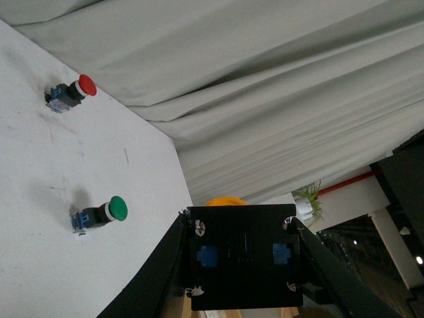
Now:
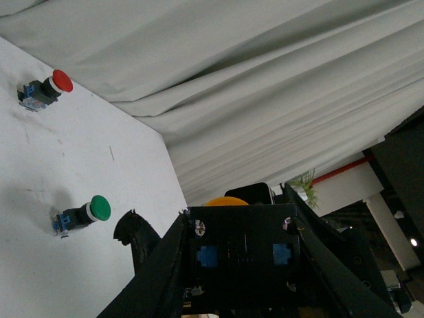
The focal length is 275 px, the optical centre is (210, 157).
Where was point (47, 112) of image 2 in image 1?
[70, 114]
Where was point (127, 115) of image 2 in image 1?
[142, 119]
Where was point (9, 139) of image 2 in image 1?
[36, 139]
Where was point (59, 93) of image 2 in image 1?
[83, 97]
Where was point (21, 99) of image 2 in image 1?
[48, 101]
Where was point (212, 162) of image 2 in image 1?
[220, 169]
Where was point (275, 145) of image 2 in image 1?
[283, 155]
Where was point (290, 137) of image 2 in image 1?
[298, 147]
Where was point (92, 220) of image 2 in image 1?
[110, 220]
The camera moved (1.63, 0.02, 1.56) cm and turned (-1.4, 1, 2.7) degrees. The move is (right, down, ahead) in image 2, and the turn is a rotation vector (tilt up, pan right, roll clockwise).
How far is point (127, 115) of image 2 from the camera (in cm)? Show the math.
In image 1: (142, 119)
Lens distortion: small
Without the rotation = (142, 119) rotated by (1.4, -1, -2.7) degrees = (135, 115)
Disparity in x = 135 - 127 = 8 px, too small to triangulate
Depth: about 78.0 cm
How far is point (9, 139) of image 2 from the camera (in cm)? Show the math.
In image 1: (36, 139)
Lens distortion: small
Without the rotation = (36, 139) rotated by (1.4, -1, -2.7) degrees = (28, 140)
Disparity in x = 28 - 9 = 19 px
Pixels from centre = 28 - 210 = -182 px
Depth = (focal length * move right - pixels from centre * move ahead) / disparity = (275 * 1.63 - (-182) * 1.56) / 19 = (448.25 - (-283.92)) / 19 = 732.17 / 19 = 38.5 cm
